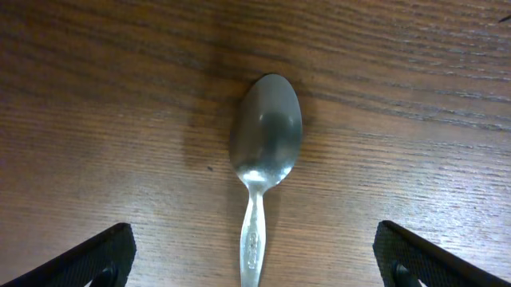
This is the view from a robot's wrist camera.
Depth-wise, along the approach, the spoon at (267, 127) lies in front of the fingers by 1.7 centimetres.
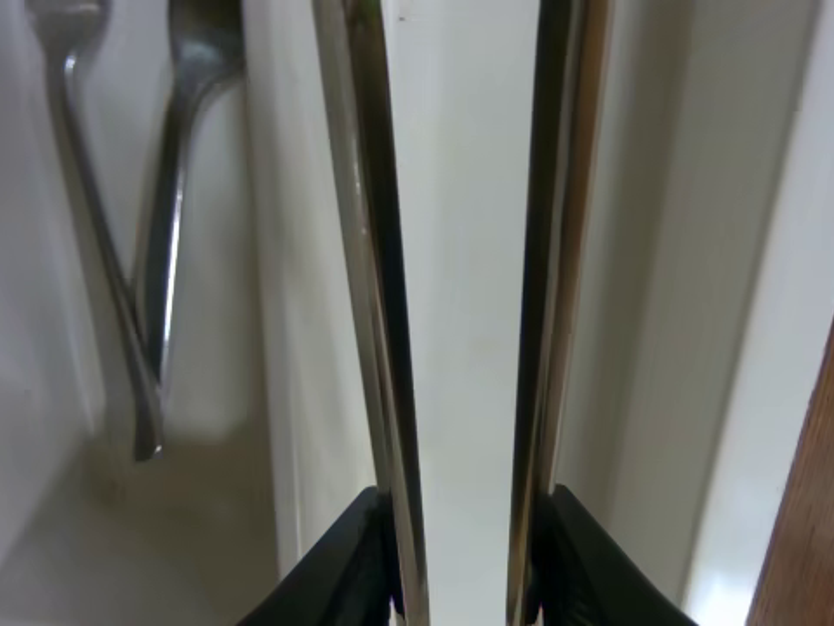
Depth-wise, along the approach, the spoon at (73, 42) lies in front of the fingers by 9.7 centimetres.
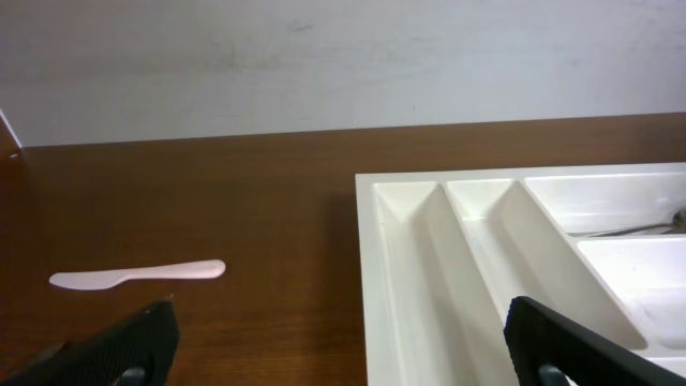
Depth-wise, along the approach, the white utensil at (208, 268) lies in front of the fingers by 20.3 centimetres.
